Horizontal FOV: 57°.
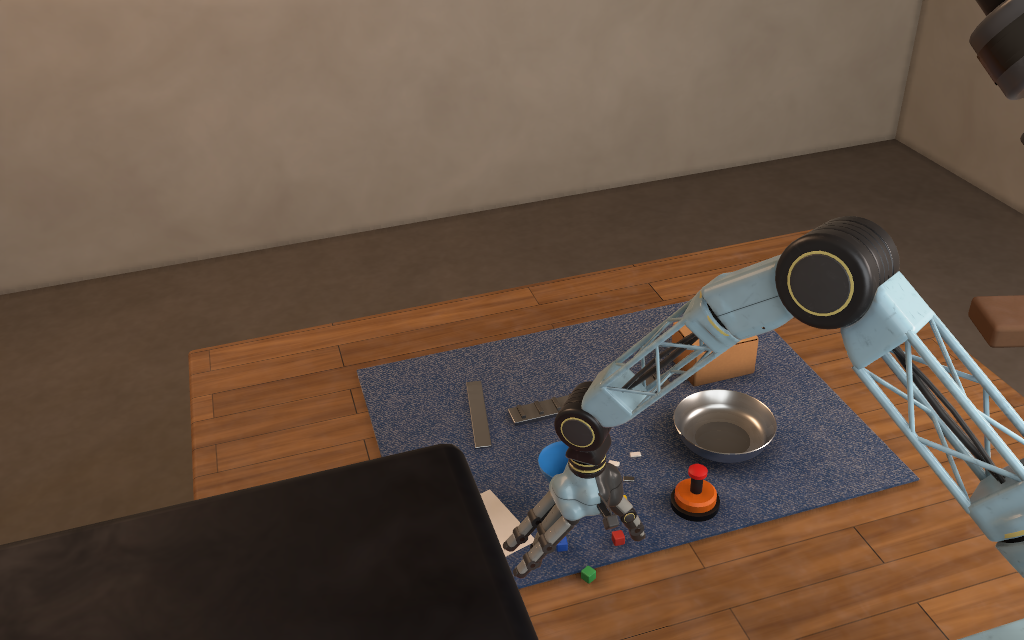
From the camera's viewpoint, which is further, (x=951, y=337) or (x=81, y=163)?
(x=81, y=163)

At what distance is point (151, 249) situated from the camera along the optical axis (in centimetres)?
403.7

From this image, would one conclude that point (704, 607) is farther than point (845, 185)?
No

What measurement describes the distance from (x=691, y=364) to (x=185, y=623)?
1505 millimetres

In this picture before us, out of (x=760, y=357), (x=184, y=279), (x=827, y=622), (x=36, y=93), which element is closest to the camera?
(x=827, y=622)

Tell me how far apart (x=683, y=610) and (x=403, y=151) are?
2.956 meters

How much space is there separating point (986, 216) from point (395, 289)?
8.609ft

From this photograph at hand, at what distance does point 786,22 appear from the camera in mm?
4376

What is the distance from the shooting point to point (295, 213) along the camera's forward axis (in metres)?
4.147

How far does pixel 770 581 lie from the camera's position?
160.7 cm

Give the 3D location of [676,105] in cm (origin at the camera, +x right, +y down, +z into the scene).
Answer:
(77.3, -100.8, 443.3)

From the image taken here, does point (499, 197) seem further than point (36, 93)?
Yes

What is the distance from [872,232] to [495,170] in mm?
3320

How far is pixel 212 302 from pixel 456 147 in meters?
1.253

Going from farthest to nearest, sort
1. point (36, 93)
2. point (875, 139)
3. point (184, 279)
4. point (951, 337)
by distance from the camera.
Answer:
1. point (875, 139)
2. point (184, 279)
3. point (36, 93)
4. point (951, 337)

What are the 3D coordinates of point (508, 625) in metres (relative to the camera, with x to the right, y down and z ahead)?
(-0.002, 0.211, 0.652)

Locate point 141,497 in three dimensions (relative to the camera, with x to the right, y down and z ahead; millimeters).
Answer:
(-1139, 546, 2900)

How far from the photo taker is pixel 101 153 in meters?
3.766

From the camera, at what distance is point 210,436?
198.2 cm

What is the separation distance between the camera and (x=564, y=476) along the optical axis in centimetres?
149.0

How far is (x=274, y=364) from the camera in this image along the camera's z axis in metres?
2.188

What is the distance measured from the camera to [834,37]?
4.495m

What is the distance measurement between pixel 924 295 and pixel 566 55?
1.794 m
